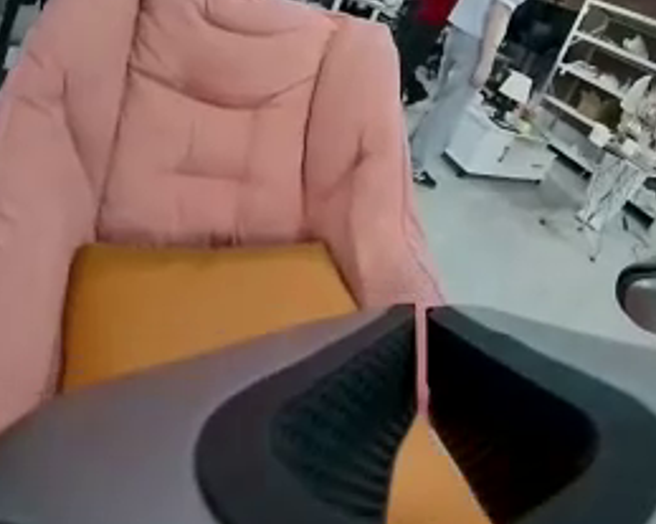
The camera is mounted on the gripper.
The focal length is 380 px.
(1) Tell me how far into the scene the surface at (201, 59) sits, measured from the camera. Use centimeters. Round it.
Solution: It's 61cm away.
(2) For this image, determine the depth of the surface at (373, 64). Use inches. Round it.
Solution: Close to 27in.
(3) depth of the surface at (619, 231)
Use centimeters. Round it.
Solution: Depth: 261cm.
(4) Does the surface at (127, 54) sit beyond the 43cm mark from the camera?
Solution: yes
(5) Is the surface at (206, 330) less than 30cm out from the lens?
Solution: no
